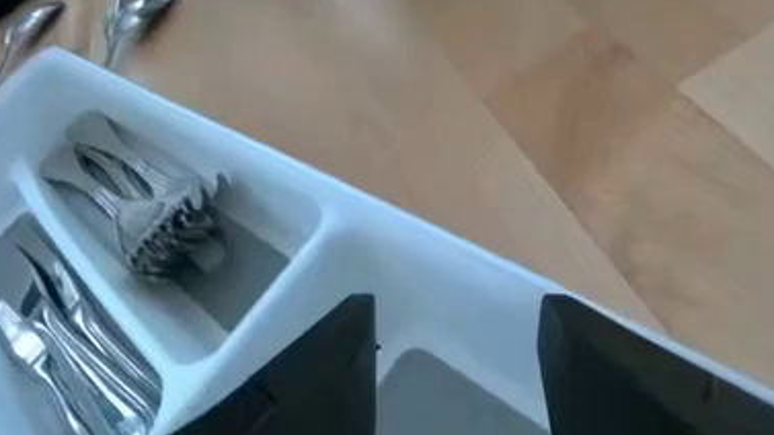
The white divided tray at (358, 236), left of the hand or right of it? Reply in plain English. Easy: left.
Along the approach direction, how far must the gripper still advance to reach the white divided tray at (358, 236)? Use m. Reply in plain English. It's 0.062 metres.
